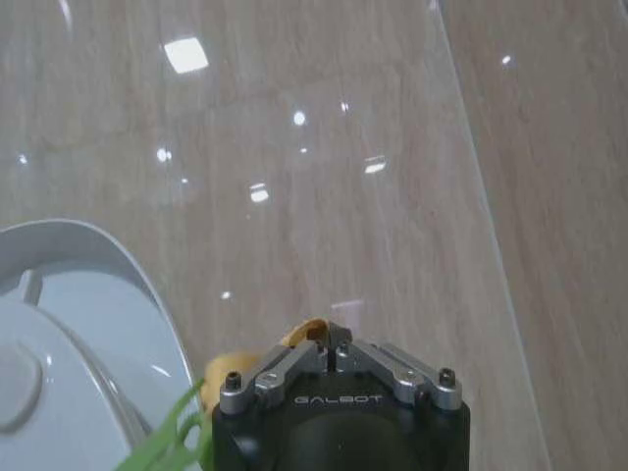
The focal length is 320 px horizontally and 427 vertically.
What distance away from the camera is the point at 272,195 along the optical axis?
0.481 metres

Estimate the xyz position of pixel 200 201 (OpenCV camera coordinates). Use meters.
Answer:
(-0.185, -0.045, 0.492)

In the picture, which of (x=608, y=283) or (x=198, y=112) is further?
(x=198, y=112)

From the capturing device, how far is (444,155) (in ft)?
1.524

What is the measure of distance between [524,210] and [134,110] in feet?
1.975

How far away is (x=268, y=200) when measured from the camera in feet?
1.575

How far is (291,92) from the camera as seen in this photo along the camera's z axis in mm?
514

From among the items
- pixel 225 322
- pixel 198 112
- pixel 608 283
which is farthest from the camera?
pixel 198 112

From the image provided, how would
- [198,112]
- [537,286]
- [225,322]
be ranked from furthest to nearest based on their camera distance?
1. [198,112]
2. [225,322]
3. [537,286]

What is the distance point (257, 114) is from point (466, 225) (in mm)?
340

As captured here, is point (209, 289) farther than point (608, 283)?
Yes

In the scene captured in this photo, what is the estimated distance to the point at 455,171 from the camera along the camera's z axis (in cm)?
45.8

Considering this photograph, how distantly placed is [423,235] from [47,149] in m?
0.628

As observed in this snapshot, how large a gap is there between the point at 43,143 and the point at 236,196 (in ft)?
1.183

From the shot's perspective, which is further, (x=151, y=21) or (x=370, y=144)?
(x=151, y=21)

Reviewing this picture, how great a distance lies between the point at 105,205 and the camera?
0.507m

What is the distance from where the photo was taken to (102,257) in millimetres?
245

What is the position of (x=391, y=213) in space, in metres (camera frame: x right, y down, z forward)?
(0.101, -0.028, 0.454)

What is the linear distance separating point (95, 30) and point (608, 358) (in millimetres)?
819

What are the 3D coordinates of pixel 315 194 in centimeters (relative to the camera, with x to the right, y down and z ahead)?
(-0.7, -5.0, 47.3)

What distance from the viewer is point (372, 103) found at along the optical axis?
0.496m

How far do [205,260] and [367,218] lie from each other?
24.4 cm

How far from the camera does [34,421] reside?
0.538 ft
